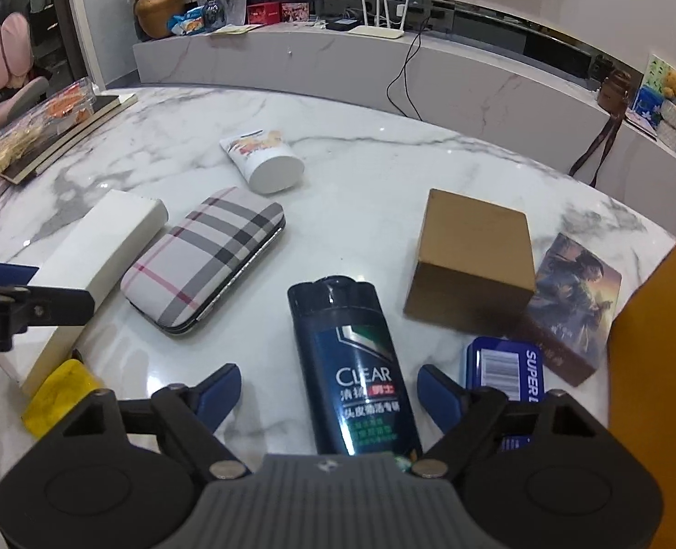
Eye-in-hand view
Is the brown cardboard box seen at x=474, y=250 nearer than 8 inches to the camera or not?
Yes.
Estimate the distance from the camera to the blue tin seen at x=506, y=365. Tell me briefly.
It's roughly 5.7 inches from the lens.
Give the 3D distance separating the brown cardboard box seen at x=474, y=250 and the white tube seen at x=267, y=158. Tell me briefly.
approx 6.0 inches
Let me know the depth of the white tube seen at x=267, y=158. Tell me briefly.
Around 8.9 inches.
